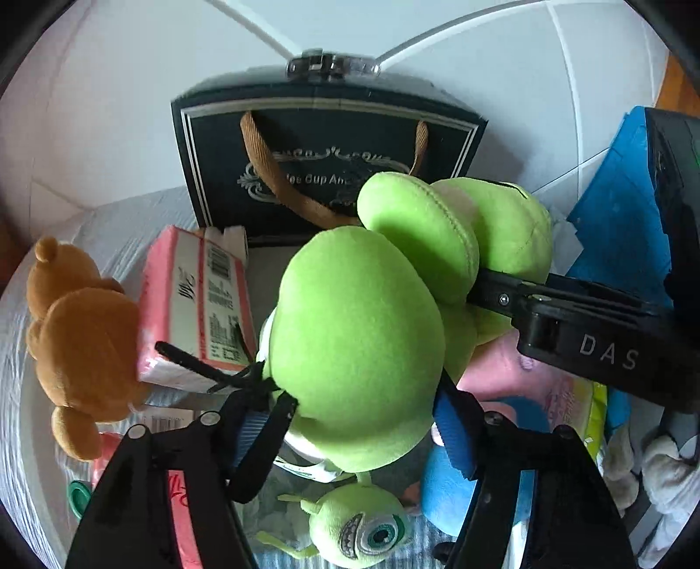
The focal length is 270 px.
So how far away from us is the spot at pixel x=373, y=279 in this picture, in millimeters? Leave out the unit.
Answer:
89
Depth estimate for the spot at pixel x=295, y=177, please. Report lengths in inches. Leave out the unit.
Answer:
8.9
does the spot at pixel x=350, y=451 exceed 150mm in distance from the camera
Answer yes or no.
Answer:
No
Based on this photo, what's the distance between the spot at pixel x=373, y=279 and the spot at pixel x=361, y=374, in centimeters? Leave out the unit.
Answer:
3.2
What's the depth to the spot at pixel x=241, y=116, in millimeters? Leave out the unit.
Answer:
167
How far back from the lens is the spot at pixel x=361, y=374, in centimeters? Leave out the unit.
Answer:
8.7
